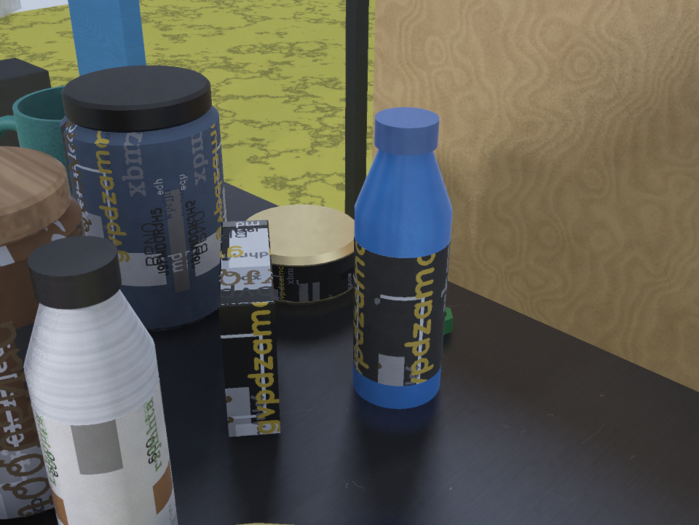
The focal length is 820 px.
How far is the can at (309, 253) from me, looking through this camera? 51.0 cm.
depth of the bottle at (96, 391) 28.8 cm.
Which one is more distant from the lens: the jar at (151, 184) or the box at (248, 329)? The jar.
